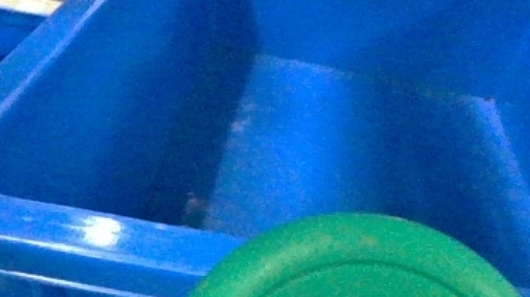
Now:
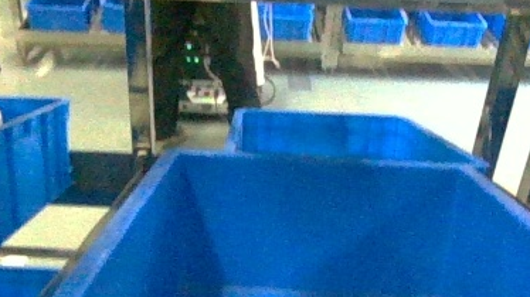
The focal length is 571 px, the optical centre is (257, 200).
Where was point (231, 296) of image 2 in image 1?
[263, 63]
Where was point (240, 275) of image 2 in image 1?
[275, 40]
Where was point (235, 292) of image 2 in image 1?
[268, 60]
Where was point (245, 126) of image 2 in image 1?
out of view
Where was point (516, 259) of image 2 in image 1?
out of view
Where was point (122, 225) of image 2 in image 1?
out of view
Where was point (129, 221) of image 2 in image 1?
out of view
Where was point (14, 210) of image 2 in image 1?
out of view
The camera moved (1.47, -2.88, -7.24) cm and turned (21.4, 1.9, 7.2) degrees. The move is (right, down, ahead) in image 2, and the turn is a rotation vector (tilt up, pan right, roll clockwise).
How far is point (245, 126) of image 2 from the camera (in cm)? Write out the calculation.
Match in image 1: out of view, so can't triangulate
Depth: about 105.7 cm
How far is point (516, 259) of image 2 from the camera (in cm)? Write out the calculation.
Match in image 1: out of view, so can't triangulate
Depth: about 50.0 cm
